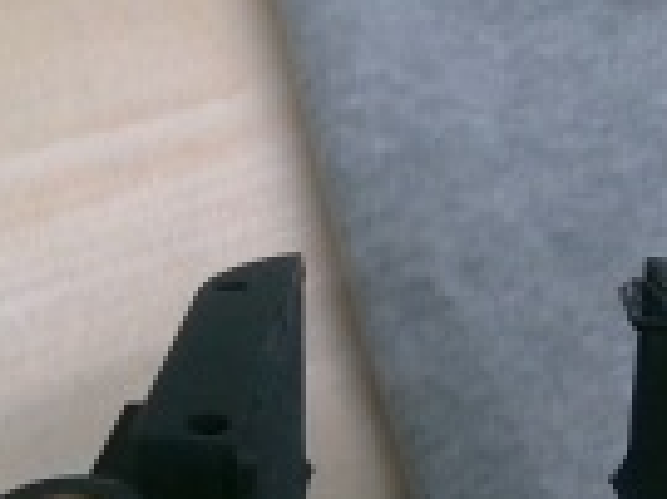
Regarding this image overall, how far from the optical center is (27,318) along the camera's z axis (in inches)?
5.26

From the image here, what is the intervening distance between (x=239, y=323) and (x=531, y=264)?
0.063m

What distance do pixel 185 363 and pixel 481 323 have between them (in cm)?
6.3

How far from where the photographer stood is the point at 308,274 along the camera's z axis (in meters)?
0.141

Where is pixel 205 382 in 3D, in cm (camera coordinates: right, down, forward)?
(-1.0, 1.0, 8.1)

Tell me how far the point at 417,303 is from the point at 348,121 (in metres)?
0.029

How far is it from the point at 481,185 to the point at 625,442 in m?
0.041

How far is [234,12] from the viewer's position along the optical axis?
0.159 m

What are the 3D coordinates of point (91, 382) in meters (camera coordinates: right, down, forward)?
(-0.029, 0.016, 0.130)

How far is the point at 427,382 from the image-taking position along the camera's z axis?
134mm

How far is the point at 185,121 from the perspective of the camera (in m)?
0.149

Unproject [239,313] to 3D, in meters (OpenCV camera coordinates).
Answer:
(-0.008, 0.006, 0.092)

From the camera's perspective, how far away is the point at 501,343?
0.451 ft

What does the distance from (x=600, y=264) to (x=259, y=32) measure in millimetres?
59

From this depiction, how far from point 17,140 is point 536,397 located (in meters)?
0.076

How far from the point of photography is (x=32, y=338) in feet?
0.434

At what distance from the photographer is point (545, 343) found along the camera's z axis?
5.43 inches

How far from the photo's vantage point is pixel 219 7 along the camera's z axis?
0.523ft
